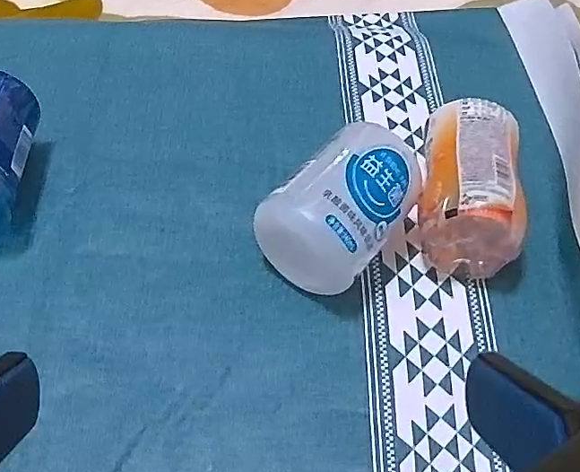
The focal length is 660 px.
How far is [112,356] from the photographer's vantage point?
0.322m

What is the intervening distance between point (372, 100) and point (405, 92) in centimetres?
2.6

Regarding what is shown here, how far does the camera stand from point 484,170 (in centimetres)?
33.2

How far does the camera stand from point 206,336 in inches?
13.11

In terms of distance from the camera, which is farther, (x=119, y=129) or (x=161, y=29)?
(x=161, y=29)

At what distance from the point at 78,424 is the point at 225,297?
0.330 feet

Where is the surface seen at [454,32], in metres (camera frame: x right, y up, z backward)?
(0.131, 0.158, -0.497)

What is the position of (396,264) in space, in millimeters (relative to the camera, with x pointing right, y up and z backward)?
(59, -16, -366)

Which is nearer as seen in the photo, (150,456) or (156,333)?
(150,456)

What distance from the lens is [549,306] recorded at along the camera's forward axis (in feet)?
1.159

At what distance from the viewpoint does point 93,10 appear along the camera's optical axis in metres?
0.759

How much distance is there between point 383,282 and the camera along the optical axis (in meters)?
0.358

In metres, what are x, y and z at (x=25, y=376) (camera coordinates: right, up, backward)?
(-0.050, -0.028, -0.120)

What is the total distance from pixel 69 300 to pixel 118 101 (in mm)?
152

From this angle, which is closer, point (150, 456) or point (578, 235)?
point (150, 456)

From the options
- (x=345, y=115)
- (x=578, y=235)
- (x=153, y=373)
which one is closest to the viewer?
(x=153, y=373)

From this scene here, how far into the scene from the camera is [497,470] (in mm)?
299

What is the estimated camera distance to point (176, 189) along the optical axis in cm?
38.6

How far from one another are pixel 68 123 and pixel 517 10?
365 millimetres

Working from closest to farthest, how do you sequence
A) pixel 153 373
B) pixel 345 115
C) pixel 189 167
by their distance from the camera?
pixel 153 373, pixel 189 167, pixel 345 115

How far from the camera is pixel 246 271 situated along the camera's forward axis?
35.8 centimetres

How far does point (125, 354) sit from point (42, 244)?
0.278 feet

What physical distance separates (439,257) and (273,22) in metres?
0.243
